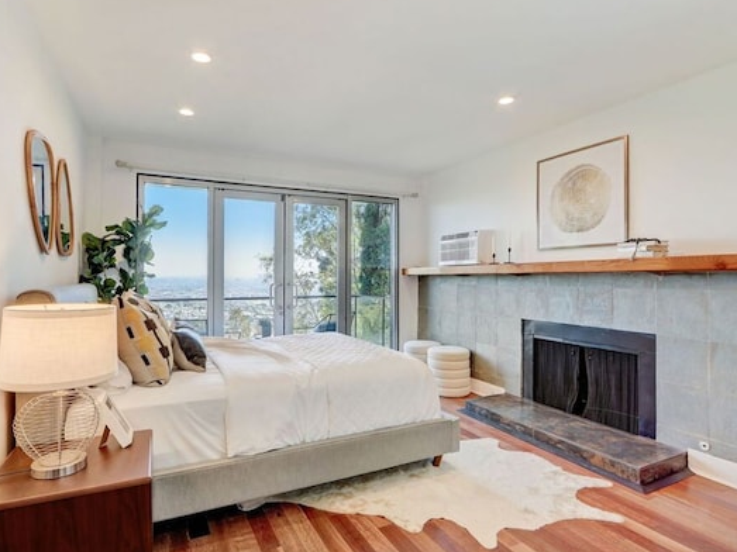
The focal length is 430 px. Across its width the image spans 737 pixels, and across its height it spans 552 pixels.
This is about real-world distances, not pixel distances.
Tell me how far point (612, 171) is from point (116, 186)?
4.34 meters

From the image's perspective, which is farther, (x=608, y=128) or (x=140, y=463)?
(x=608, y=128)

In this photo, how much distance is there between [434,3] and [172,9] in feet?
4.20

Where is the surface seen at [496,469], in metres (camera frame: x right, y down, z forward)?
(0.83, 1.25, 2.77)

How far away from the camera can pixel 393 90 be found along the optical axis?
3.05 metres

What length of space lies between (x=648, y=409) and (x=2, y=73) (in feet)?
13.6

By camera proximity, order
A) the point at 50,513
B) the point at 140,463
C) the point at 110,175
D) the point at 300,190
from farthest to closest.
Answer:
the point at 300,190
the point at 110,175
the point at 140,463
the point at 50,513

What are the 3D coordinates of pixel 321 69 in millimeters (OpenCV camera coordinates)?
(-297, -1313, 2745)

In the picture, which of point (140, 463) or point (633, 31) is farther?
point (633, 31)

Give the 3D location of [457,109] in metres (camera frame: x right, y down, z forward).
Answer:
(0.70, -1.31, 3.40)

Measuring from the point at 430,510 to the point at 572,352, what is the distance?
2097 mm

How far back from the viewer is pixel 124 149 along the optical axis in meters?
4.10

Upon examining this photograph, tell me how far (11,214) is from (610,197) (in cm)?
377

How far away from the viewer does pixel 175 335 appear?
2618 mm

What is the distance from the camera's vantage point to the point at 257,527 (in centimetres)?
215

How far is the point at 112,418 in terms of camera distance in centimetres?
159

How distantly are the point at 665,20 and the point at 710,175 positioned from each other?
3.66 ft

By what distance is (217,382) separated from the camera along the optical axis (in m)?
2.25

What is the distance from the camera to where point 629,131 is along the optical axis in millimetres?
3252

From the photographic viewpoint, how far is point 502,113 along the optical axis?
3.49 meters

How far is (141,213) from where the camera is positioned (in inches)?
166

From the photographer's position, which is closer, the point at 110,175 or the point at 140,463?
the point at 140,463

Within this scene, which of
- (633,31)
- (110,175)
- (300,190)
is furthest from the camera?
(300,190)
